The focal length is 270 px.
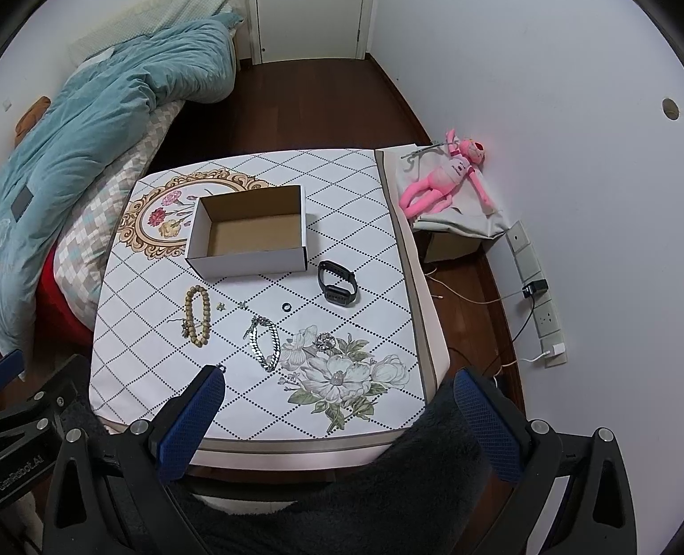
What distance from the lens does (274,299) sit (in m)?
0.402

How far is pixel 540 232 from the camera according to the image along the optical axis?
604mm

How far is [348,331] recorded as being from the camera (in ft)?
1.279

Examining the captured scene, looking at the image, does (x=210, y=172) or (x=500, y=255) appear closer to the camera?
(x=210, y=172)

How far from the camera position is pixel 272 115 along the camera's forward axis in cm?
129.2

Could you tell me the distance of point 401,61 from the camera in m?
1.225

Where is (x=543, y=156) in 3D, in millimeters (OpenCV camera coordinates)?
(528, -323, 527)

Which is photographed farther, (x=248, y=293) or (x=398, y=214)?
(x=398, y=214)

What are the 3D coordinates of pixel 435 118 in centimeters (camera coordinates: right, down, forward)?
(42.5, -72.5, 105.4)

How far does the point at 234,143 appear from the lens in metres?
1.171

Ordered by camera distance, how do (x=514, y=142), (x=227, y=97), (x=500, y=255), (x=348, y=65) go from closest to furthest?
1. (x=514, y=142)
2. (x=500, y=255)
3. (x=227, y=97)
4. (x=348, y=65)

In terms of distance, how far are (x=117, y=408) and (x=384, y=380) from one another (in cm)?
43.4

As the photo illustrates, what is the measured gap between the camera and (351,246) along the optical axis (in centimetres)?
44.9

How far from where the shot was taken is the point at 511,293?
0.765m

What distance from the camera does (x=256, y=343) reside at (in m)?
0.371

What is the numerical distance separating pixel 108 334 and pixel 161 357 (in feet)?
0.442

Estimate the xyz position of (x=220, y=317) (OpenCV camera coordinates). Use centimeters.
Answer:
(-18.2, 5.9, 38.3)

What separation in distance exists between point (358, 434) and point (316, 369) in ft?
0.355

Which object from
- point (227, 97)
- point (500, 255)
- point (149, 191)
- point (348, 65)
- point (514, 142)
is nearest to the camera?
point (149, 191)

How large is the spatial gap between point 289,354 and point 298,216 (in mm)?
234

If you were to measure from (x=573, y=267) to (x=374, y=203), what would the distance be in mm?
520

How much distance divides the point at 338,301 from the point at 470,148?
72.1cm

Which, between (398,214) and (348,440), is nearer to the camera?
(348,440)
